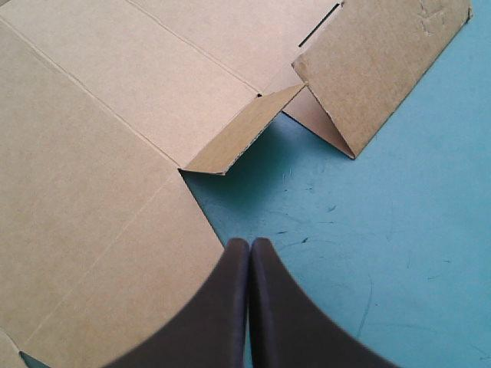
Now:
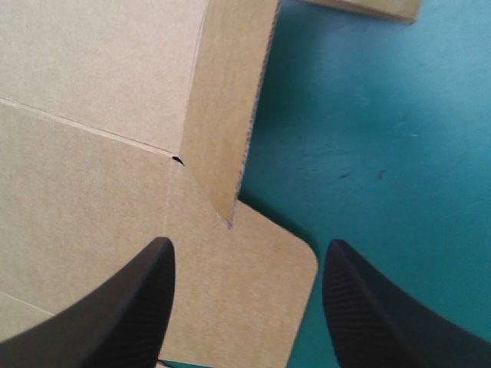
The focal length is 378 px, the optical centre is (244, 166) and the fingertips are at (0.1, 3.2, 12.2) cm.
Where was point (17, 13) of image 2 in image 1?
[136, 57]
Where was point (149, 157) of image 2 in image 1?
[162, 162]
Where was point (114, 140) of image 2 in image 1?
[145, 143]
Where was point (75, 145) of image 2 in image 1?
[114, 135]
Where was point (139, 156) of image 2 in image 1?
[154, 159]
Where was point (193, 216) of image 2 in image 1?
[163, 215]
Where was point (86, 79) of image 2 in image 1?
[153, 104]
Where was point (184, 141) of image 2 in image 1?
[195, 159]
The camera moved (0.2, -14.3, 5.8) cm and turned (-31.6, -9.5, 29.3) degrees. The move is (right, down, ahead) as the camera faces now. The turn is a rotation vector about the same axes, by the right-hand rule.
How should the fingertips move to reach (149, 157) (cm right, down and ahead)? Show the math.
Match in image 1: (162, 162)
Lens distortion: small
With the camera's turn undone = (162, 162) rotated by (31.6, 9.5, -29.3) degrees = (170, -26)
Disparity in y = -26 − 157 = -183 px
Pixels from centre = -26 − 166 = -192 px
Depth = (focal length × move down − pixels from centre × move ahead) / disparity = (378 × (-14.3) − (-192) × 5.8) / (-183) = (-5405.4 − (-1113.6)) / (-183) = -4291.8 / (-183) = 23.5 cm
Right of the camera = (x − centre x) × depth / focal length = (149 − 244) × 23.5 / 378 = -5.9 cm
Down from the camera = (y − centre y) × depth / focal length = (157 − 166) × 23.5 / 378 = -0.6 cm
Offset = (right, down, depth) − fingertips = (-5.9, -0.6, 23.5) − (0.1, 3.2, 12.2) = (-6.0, -3.8, 11.3) cm
If I closed now, would that point be between the fingertips? no
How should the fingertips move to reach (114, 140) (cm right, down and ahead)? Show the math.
Match in image 1: (145, 143)
Lens distortion: small
With the camera's turn undone = (145, 143) rotated by (31.6, 9.5, -29.3) degrees = (142, -35)
Disparity in y = -35 − 140 = -175 px
Pixels from centre = -35 − 166 = -201 px
Depth = (focal length × move down − pixels from centre × move ahead) / disparity = (378 × (-14.3) − (-201) × 5.8) / (-175) = (-5405.4 − (-1165.8)) / (-175) = -4239.6 / (-175) = 24.2 cm
Right of the camera = (x − centre x) × depth / focal length = (114 − 244) × 24.2 / 378 = -8.3 cm
Down from the camera = (y − centre y) × depth / focal length = (140 − 166) × 24.2 / 378 = -1.7 cm
Offset = (right, down, depth) − fingertips = (-8.3, -1.7, 24.2) − (0.1, 3.2, 12.2) = (-8.4, -4.9, 12.0) cm
If I closed now, would that point be between the fingertips? no
